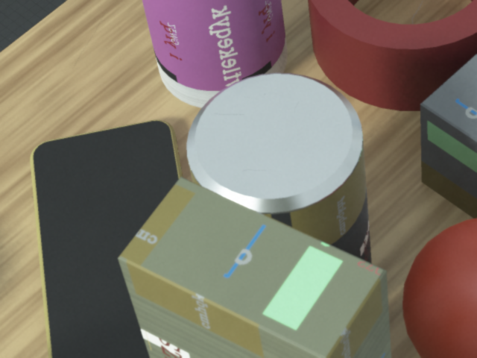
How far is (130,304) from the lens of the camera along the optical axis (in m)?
0.685

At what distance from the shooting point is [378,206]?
713mm

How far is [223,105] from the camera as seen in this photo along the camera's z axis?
2.029 ft

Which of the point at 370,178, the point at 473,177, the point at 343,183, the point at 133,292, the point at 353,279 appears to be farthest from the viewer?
the point at 370,178

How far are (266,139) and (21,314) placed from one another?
0.170m

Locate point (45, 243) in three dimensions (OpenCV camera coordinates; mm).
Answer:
(-95, 32, 712)

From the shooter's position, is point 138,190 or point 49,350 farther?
point 138,190

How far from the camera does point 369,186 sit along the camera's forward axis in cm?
72.1

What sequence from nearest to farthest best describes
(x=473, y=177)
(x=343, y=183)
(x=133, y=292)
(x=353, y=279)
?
(x=353, y=279), (x=133, y=292), (x=343, y=183), (x=473, y=177)

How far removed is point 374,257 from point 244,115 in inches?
4.77

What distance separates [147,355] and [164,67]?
164 mm

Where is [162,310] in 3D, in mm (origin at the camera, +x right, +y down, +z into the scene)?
(-27, 46, 506)

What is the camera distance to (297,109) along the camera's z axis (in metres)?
0.613

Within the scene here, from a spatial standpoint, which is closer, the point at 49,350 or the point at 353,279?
the point at 353,279

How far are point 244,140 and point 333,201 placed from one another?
0.046 meters

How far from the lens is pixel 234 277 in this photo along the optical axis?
482 mm

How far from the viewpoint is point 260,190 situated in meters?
0.590

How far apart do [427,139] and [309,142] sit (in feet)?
0.338

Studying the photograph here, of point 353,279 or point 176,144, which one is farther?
point 176,144

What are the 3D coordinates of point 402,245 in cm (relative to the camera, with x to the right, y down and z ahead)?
(7.9, 3.2, 69.8)

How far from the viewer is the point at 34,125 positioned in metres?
0.768

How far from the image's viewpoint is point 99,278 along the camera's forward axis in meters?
0.696

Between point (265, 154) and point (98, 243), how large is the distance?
0.140 metres
